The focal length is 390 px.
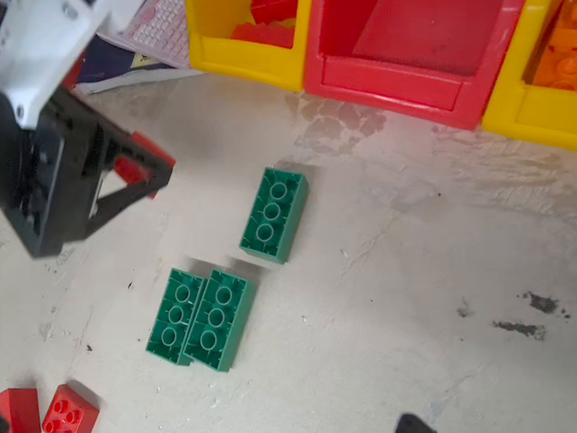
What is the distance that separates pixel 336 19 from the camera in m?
0.30

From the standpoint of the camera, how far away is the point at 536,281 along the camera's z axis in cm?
26.7

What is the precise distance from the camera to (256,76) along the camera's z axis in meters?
0.33

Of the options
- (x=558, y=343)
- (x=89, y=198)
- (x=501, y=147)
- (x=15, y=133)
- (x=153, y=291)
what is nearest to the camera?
(x=15, y=133)

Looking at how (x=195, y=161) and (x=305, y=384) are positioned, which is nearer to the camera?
(x=305, y=384)

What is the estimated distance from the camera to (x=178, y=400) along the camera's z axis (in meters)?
0.29

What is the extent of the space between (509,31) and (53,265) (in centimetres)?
40.6

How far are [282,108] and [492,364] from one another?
0.23 m

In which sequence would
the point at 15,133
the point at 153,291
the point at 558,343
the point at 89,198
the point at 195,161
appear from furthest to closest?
the point at 195,161, the point at 153,291, the point at 558,343, the point at 89,198, the point at 15,133

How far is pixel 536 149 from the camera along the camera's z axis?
29.2cm

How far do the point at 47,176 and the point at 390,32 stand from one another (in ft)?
0.95

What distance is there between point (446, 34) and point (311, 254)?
18.7 cm

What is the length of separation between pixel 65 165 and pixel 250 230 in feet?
0.51

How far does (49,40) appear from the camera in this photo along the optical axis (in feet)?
0.54

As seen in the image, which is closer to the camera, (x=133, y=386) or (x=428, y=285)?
(x=428, y=285)

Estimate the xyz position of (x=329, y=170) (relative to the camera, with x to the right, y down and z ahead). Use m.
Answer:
(0.027, -0.033, 0.323)

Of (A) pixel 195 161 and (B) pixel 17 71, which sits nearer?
(B) pixel 17 71

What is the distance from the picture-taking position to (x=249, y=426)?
0.897ft

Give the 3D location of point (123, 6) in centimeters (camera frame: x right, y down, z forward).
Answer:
(-8.0, -9.4, 17.6)

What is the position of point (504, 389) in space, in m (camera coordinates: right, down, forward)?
(0.116, 0.091, 0.252)

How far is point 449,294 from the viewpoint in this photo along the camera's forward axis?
275 mm

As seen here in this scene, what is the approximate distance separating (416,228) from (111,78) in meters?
0.34

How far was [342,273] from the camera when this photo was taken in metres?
0.29
